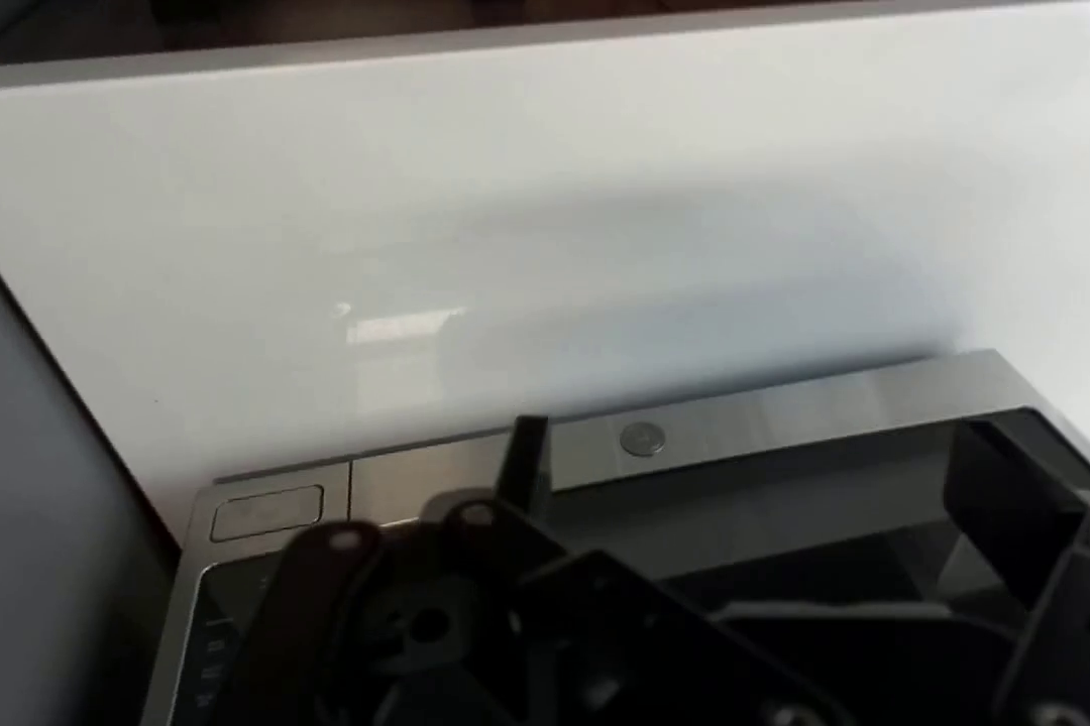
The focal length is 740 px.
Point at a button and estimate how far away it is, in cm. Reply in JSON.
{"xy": [279, 510], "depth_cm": 47.6}
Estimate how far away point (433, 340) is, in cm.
47.4
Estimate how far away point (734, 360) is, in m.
0.536
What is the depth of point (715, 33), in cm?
38.3
